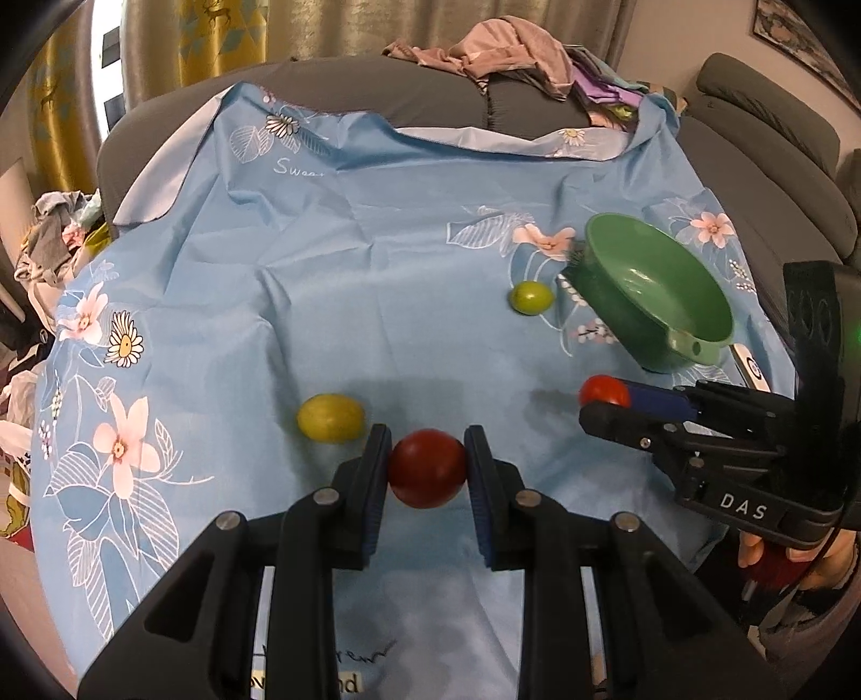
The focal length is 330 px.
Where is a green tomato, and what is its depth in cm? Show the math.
Pixel: (530, 297)
Opposite edges: (531, 281), (531, 315)
Apparent size = 315 - 281 = 34 px
Actual size ≈ 3.2 cm
Distance = focal length · actual size / apparent size = 330 · 3.2 / 34 = 31.1 cm
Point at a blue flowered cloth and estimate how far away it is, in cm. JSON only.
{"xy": [294, 253], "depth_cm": 28.6}
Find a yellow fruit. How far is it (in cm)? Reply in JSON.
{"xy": [327, 417], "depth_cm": 19.6}
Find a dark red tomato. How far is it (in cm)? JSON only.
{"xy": [429, 462], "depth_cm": 10.3}
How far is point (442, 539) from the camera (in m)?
0.180
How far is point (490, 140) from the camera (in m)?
0.525
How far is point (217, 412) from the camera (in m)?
0.208
